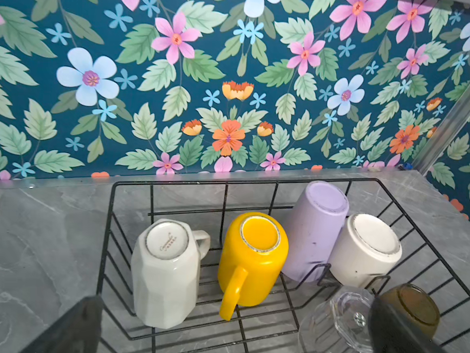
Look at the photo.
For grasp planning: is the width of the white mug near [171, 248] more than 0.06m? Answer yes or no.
Yes.
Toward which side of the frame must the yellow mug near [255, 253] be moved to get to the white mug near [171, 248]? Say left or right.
left
